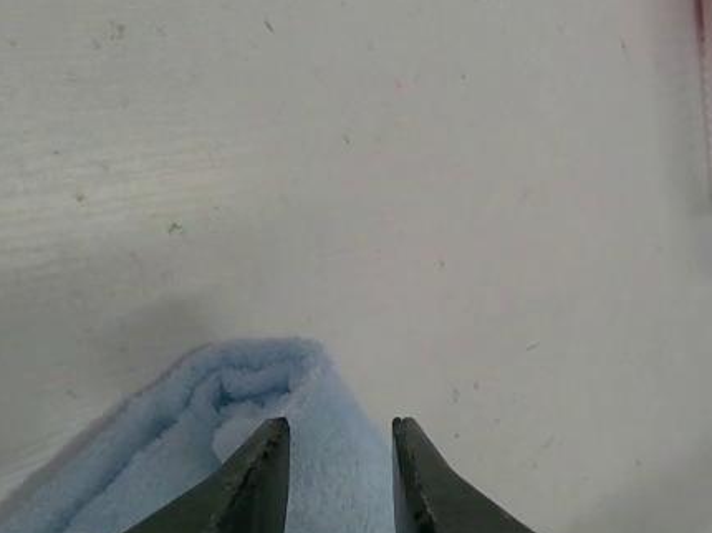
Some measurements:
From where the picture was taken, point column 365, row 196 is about twenty-eight centimetres away.
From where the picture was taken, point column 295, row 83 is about twenty-seven centimetres away.
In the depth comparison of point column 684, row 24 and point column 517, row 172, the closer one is point column 517, row 172.
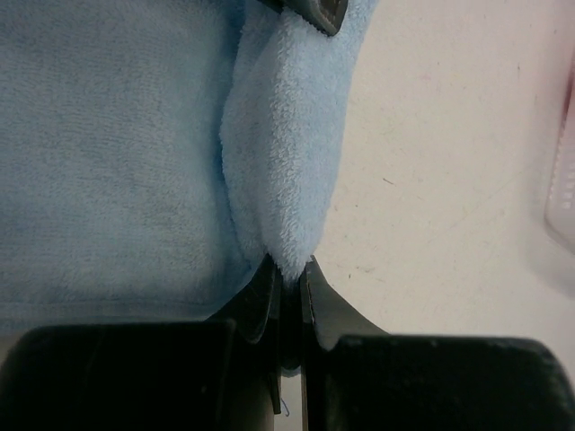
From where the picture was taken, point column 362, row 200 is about twenty-two centimetres away.
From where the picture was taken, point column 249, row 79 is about fourteen centimetres away.
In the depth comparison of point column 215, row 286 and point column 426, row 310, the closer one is point column 215, row 286.
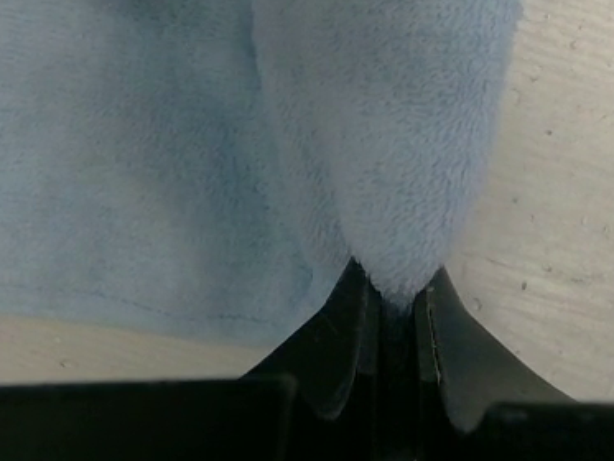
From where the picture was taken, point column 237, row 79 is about sixteen centimetres away.
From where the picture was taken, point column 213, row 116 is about sixteen centimetres away.
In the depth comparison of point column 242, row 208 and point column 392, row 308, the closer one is point column 392, row 308.
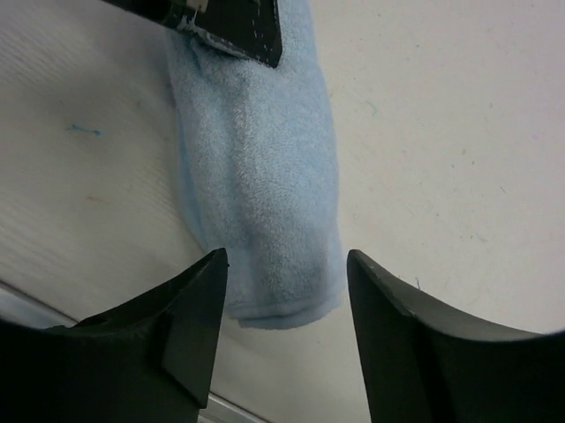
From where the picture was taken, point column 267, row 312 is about fifteen centimetres away.
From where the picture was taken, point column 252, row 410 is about twenty-one centimetres away.
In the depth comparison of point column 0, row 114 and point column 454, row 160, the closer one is point column 0, row 114.
